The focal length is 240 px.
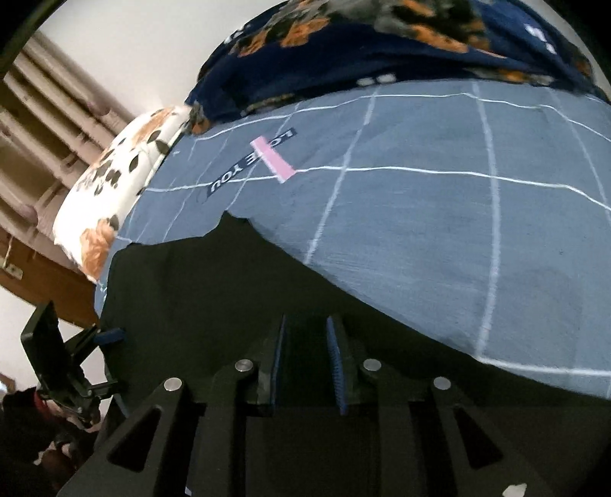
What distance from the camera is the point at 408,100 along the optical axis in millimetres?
191

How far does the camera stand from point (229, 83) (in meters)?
0.307

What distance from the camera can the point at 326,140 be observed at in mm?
217

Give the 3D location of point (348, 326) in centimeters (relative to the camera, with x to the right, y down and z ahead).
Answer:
(2.3, 3.5, 11.8)

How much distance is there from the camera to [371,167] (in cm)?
17.5

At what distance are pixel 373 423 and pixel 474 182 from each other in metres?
0.161

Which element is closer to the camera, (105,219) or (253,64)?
(253,64)

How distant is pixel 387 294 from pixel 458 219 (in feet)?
0.222

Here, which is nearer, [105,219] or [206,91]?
[206,91]

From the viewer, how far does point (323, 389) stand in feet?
0.338

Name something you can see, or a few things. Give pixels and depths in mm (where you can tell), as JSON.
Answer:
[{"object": "black cloth", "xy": [214, 306], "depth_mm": 161}, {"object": "wooden headboard", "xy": [46, 161]}]

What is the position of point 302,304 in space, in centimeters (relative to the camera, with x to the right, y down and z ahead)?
(-0.1, 2.6, 13.4)

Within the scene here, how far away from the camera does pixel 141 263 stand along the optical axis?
240mm

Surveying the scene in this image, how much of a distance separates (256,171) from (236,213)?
5.7 cm

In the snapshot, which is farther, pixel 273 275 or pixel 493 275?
pixel 273 275

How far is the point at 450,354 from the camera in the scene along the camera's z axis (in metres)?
0.091

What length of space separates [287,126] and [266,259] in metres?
0.205

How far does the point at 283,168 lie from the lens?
0.229m
